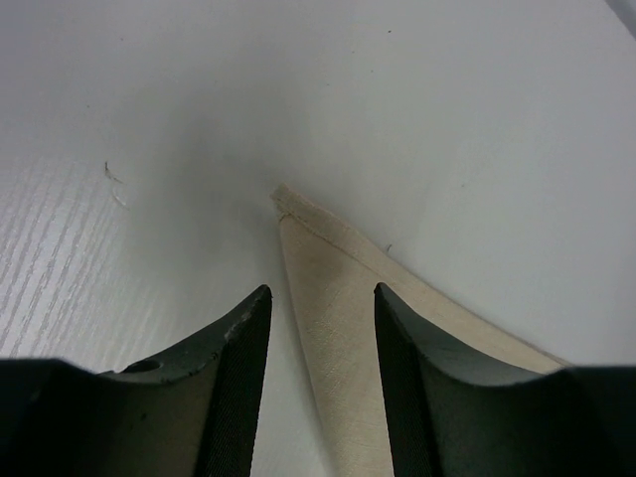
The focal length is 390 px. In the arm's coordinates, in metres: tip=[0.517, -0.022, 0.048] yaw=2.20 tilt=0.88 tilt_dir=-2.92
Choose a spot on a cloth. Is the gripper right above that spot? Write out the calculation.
Cloth: pixel (334, 265)
Where the gripper would land: (293, 276)
Error right in the picture ≈ 0.020 m
Error up in the picture ≈ 0.003 m
Picture right, in the arm's axes = (cos(yaw), sin(yaw)) = (cos(2.20), sin(2.20)) = (-0.589, 0.808)
Picture up, in the arm's axes = (-sin(yaw), cos(yaw)) = (-0.808, -0.589)
Move = error right × picture right + error up × picture up = 0.020 × (-0.589, 0.808) + 0.003 × (-0.808, -0.589) = (-0.014, 0.014) m
Target = tip + move = (0.517, -0.022) + (-0.014, 0.014) = (0.503, -0.008) m
Distance to move = √((-0.014)² + 0.014²) = 0.01980 m
Lined up (within 0.02 m)? 0.01980 < 0.02, so yes
